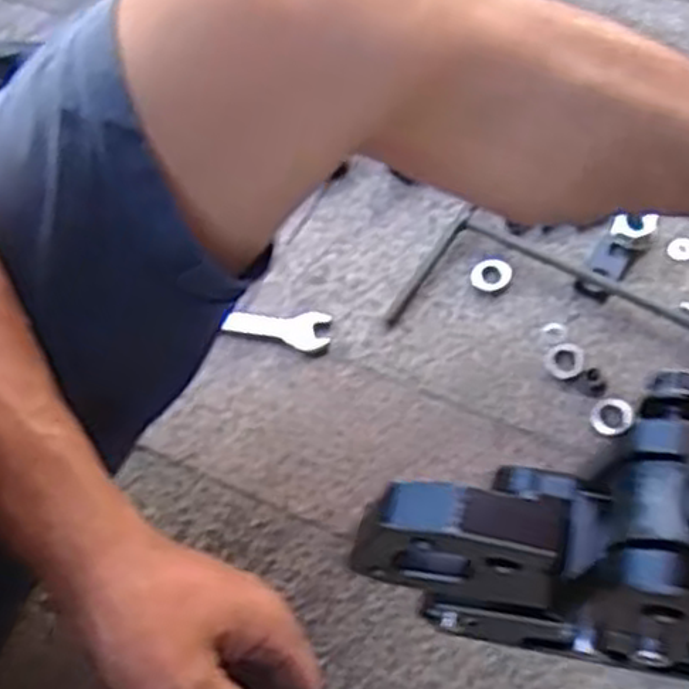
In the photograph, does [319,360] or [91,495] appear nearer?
[91,495]

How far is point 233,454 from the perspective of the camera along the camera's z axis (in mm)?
600

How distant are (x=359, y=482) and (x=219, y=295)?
180 millimetres

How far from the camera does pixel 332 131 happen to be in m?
0.424

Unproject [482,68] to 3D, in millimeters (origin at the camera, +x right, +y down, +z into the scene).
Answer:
(64, -128, 437)

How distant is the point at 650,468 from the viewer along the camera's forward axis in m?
0.202

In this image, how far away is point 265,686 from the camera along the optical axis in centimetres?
43.2

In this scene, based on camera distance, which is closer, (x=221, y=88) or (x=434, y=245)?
(x=221, y=88)

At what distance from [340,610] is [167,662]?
0.534 ft

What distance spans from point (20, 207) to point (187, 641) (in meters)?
0.191

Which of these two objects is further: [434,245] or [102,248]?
[434,245]

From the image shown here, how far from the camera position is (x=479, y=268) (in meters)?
0.629

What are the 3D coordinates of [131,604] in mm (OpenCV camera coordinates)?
(-80, 99, 400)

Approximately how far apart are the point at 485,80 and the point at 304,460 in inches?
10.10

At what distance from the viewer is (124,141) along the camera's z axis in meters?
0.406

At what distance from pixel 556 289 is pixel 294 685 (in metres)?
0.297

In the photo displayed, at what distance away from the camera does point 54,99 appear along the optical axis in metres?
0.426

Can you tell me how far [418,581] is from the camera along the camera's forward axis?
0.836ft

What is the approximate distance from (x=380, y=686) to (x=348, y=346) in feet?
0.675

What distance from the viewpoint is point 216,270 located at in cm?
43.1

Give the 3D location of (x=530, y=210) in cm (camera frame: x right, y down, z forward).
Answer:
(9.5, -6.8, 48.0)
